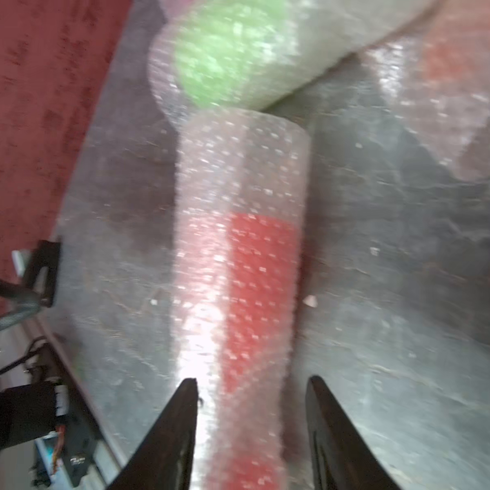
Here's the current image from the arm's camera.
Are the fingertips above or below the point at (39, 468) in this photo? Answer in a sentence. The fingertips appear above the point at (39, 468) in the photo.
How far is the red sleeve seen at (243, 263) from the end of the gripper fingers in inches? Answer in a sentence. The gap from the gripper tips to the red sleeve is around 3.5 inches.
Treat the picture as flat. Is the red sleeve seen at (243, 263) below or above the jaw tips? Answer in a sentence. In the picture, the red sleeve seen at (243, 263) is above the jaw tips.
